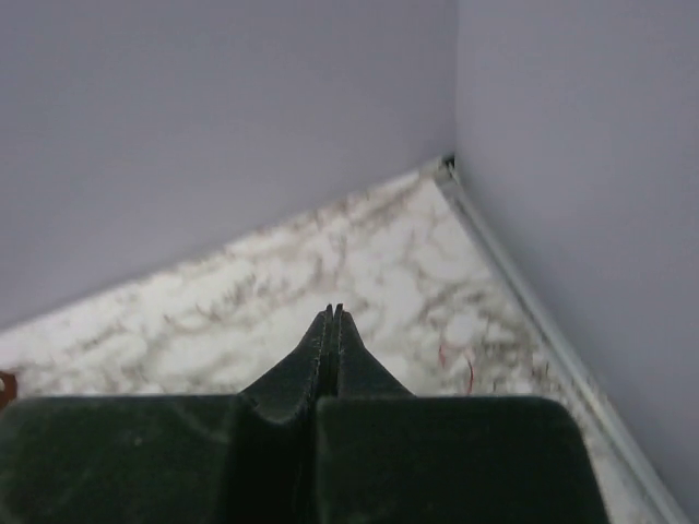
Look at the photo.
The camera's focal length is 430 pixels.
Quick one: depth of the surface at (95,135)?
approx. 481 millimeters
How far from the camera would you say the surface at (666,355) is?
approx. 380 millimeters
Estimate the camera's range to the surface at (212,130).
approx. 525 millimeters
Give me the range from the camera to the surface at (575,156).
approx. 400 millimeters
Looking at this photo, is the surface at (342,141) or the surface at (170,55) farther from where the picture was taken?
the surface at (342,141)
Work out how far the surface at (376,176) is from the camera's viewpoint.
approx. 686 millimeters
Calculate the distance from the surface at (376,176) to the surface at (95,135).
approx. 388 millimeters
